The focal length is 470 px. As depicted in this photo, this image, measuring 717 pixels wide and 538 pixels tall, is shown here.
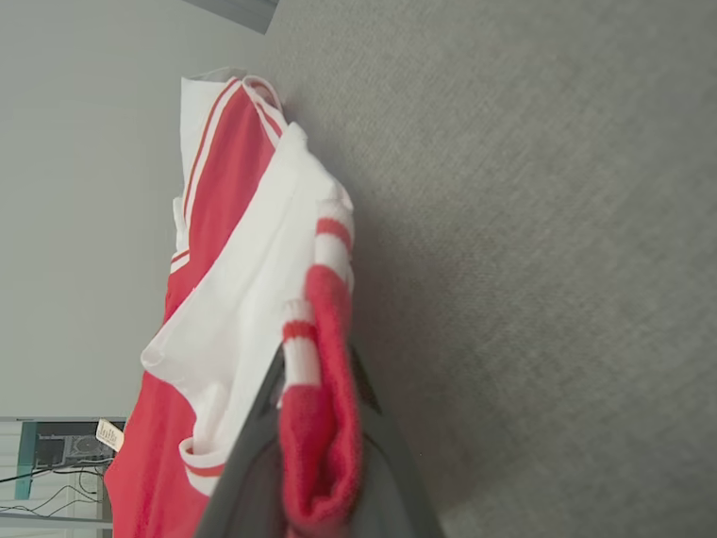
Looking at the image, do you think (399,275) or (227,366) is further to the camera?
(227,366)

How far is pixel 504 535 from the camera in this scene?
98mm

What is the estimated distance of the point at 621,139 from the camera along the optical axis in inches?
3.65

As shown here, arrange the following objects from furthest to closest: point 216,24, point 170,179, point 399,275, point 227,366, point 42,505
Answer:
point 42,505 > point 170,179 > point 216,24 > point 227,366 > point 399,275

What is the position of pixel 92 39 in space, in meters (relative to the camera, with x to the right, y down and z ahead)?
(-0.302, -0.262, 0.516)

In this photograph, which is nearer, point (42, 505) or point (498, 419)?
point (498, 419)

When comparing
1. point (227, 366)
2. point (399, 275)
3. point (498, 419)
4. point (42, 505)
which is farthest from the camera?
point (42, 505)

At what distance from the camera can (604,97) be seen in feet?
0.318

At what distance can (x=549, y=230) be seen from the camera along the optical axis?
0.102m

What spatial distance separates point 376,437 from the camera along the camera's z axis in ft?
0.234

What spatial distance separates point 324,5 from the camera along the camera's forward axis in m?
0.226

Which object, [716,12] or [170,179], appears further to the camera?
[170,179]

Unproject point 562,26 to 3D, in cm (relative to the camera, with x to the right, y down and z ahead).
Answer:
(4.4, -5.2, 10.8)

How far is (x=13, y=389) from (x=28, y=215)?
17.02 inches

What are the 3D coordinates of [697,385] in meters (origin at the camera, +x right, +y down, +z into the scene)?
(0.053, 0.018, 0.076)

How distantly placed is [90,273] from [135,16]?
1.315 feet

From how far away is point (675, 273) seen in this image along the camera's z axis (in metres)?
0.081

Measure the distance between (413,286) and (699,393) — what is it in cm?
7.1

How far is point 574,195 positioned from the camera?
0.323 feet

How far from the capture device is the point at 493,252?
11.2cm

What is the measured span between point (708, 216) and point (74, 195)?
720mm

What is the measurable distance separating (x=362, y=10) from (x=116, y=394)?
39.48 inches
